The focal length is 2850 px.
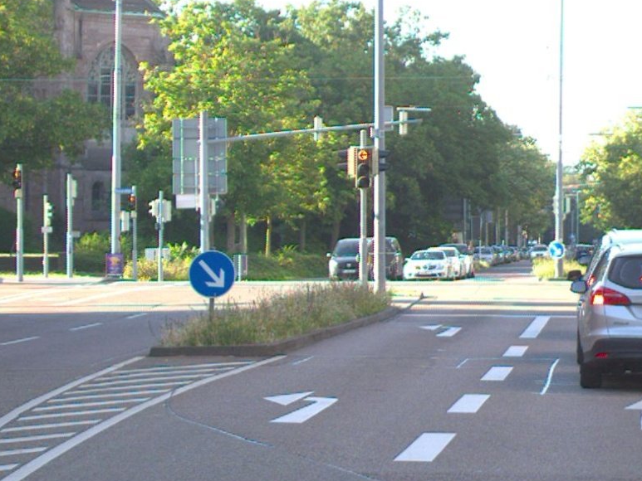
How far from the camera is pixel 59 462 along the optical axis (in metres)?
18.6

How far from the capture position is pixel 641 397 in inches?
1044

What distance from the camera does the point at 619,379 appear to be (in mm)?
28797

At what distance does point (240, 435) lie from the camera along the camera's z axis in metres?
20.7

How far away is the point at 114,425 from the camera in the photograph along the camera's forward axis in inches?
868

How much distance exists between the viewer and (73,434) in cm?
2111

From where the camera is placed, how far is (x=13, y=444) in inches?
802
